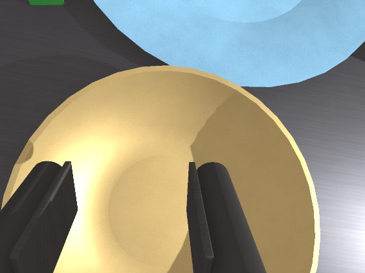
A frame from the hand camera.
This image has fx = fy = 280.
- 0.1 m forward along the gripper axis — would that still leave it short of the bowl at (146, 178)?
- nope
